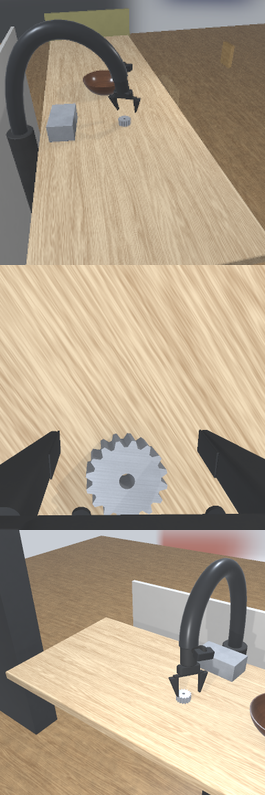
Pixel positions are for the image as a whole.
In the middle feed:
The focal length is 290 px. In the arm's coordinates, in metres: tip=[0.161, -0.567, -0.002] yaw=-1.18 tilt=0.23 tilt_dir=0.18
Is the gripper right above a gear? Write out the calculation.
Gear: pixel (128, 487)
Spot straight below the gripper: (121, 426)
Offset right in the picture ~ 0.002 m
Offset up in the picture ~ -0.030 m
Picture right, in the arm's axes = (cos(yaw), sin(yaw)) = (cos(-1.18), sin(-1.18)) = (0.381, -0.925)
Picture up, in the arm's axes = (-sin(yaw), cos(yaw)) = (0.925, 0.381)
Move = offset right * picture right + offset up * picture up = 0.002 * (0.381, -0.925) + (-0.030) * (0.925, 0.381) = (-0.027, -0.013) m
New position = tip + move = (0.161, -0.567) + (-0.027, -0.013) = (0.134, -0.580) m
Distance to move = sqrt((-0.027)**2 + (-0.013)**2) = 0.030 m
Lined up (within 0.02 m)? 0.030 >= 0.02, so no
